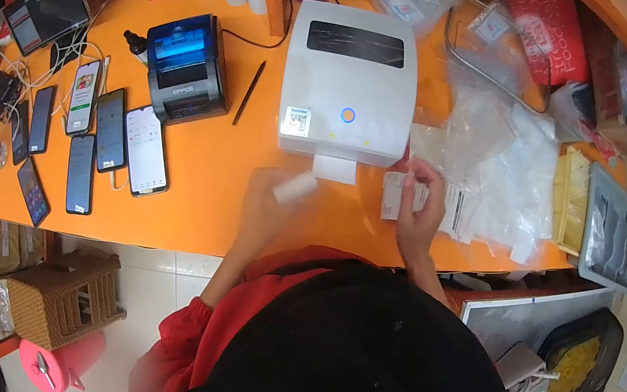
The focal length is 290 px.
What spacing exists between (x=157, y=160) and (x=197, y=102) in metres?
0.129

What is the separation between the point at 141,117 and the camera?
0.469 meters

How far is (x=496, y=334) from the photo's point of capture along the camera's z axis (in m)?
0.488

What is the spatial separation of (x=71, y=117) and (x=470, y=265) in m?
0.884

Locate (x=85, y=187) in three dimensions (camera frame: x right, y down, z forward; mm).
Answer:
(-450, -24, 452)

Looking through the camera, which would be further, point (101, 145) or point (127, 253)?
point (127, 253)

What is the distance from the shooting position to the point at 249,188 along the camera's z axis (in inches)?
15.94

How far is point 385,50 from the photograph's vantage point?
1.128 feet

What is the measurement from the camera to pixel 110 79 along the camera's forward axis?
1.537 ft

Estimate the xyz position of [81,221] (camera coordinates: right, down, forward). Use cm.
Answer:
(-46.6, 4.5, 45.3)

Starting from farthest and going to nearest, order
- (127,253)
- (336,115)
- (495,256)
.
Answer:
(127,253) > (495,256) > (336,115)

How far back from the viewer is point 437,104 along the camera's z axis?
0.516m

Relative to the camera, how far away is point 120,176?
463 mm

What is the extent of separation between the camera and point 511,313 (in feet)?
1.635

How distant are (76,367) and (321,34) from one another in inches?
62.66

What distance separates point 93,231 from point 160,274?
0.877m

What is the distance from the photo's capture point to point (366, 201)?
20.08 inches

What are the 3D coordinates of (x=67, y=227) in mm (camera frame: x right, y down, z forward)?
(-511, 60, 449)

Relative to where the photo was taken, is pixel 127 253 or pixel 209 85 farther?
pixel 127 253

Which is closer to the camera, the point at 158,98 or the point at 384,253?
the point at 158,98

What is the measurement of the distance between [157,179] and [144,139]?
8.3cm

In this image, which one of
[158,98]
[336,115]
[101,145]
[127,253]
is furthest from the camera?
[127,253]

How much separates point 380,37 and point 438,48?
27.4cm
